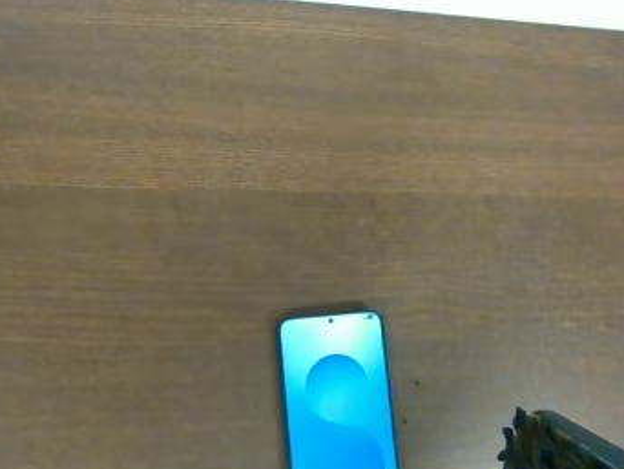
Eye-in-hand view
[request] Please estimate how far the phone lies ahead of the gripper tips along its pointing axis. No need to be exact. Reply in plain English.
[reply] Still 240 millimetres.
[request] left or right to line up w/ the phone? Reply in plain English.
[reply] For the phone, it's right.
